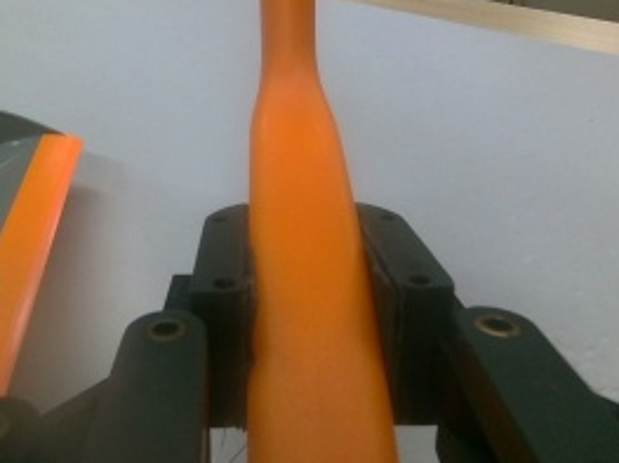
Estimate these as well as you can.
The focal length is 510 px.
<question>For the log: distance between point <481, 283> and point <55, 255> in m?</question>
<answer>roughly 0.167 m</answer>
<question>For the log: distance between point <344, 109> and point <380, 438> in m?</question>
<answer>roughly 0.227 m</answer>
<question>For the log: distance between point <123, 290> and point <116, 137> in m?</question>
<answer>roughly 0.101 m</answer>
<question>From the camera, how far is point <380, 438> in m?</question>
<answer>roughly 0.072 m</answer>
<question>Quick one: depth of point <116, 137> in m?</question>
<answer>roughly 0.253 m</answer>
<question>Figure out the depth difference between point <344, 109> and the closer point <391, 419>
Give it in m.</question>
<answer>roughly 0.202 m</answer>
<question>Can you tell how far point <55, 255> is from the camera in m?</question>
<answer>roughly 0.197 m</answer>
